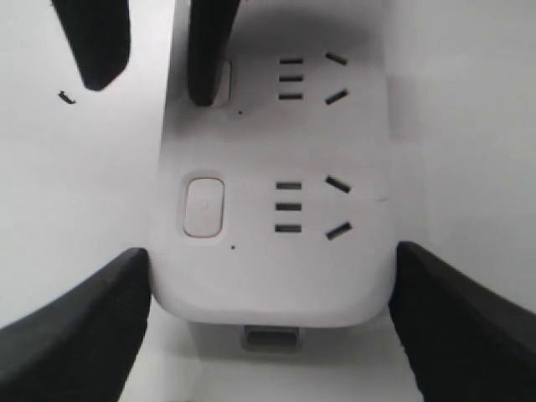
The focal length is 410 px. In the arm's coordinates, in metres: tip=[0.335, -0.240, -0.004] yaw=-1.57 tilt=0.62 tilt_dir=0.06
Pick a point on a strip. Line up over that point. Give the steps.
Strip: pixel (268, 276)
Going straight down, the gripper lands at: (272, 292)
Gap right in the picture ≈ -0.001 m
Gap up in the picture ≈ 0.004 m
Picture right, in the arm's axes = (cos(yaw), sin(yaw)) = (cos(-1.57), sin(-1.57)) = (0.001, -1.000)
Picture up, in the arm's axes = (-sin(yaw), cos(yaw)) = (1.000, 0.001)
Move = gap right × picture right + gap up × picture up = -0.001 × (0.001, -1.000) + 0.004 × (1.000, 0.001) = (0.004, 0.001) m
Target = tip + move = (0.335, -0.240) + (0.004, 0.001) = (0.339, -0.239) m
Length of the move = √(0.004² + 0.001²) = 0.004 m
Already lined up (within 0.02 m)? 0.004 < 0.02, so yes
